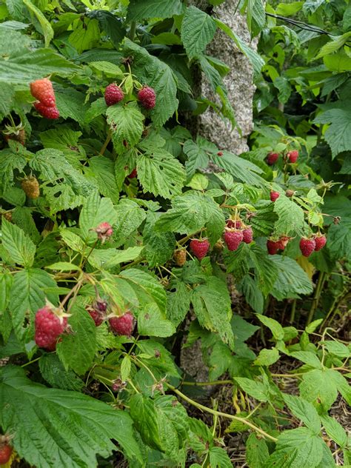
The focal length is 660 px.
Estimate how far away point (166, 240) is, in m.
0.517
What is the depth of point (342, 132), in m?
0.798
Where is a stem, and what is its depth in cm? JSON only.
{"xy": [221, 413], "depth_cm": 57.4}
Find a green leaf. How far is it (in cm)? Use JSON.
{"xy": [155, 81], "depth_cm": 56.3}
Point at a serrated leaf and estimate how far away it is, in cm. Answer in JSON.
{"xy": [78, 341], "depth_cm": 38.8}
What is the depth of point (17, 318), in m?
0.383
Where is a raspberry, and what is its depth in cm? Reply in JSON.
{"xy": [49, 326], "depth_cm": 35.4}
